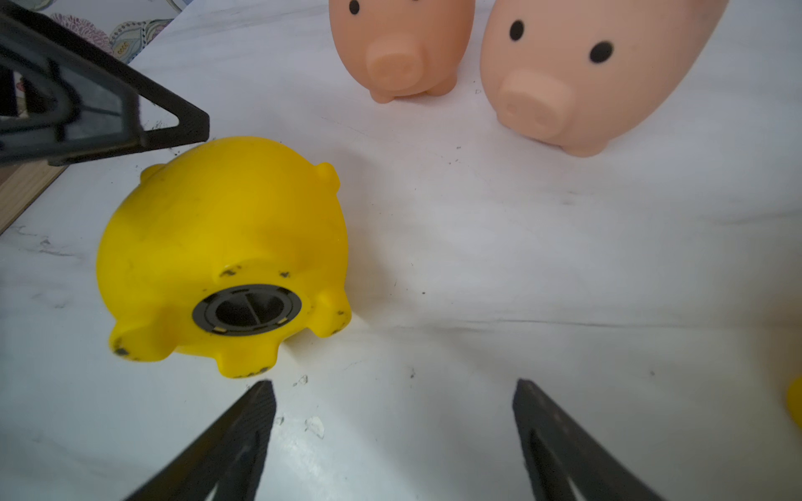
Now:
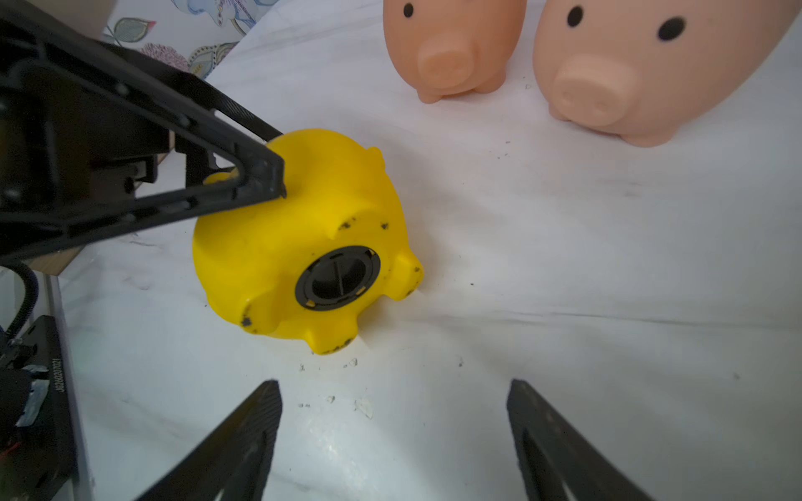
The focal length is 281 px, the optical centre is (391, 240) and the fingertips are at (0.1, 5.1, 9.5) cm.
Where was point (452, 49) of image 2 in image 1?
[400, 51]
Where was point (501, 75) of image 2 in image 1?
[452, 78]
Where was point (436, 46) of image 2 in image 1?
[385, 47]
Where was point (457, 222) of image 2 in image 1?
[406, 231]
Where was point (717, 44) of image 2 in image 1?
[640, 69]
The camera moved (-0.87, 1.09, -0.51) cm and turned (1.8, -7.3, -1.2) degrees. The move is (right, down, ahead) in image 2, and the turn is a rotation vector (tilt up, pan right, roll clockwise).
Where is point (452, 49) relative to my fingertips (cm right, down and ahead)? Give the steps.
Match in image 1: (400, 51)
Lens distortion: small
With the camera's turn undone = (400, 51) rotated by (-1.8, 7.3, 1.2) degrees = (439, 62)
Disparity in x = 439 - 452 = -13 px
Pixels from centre = 439 - 391 = 48 px
Depth = (focal length * move right - pixels from centre * move ahead) / disparity = (281 * (-0.87) - 48 * (-0.51)) / (-13) = (-244.47 - (-24.48)) / (-13) = -219.99 / (-13) = 16.9 cm
Right of the camera: about 3.7 cm
Down from the camera: about -10.7 cm
From the fingertips = (right, down, depth) - fingertips = (3.7, -10.7, 16.9) - (0.1, 5.1, 9.5) = (3.6, -15.8, 7.4) cm
Between the fingers? no
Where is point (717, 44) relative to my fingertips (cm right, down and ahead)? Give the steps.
Match in image 1: (640, 69)
Lens distortion: small, but non-square pixels can throw off triangulation
Depth by eye: about 10.7 cm
Right of the camera: about 12.5 cm
Down from the camera: about -7.0 cm
From the fingertips = (right, down, depth) - fingertips = (12.5, -7.0, 10.7) - (0.1, 5.1, 9.5) = (12.4, -12.1, 1.2) cm
Between the fingers? no
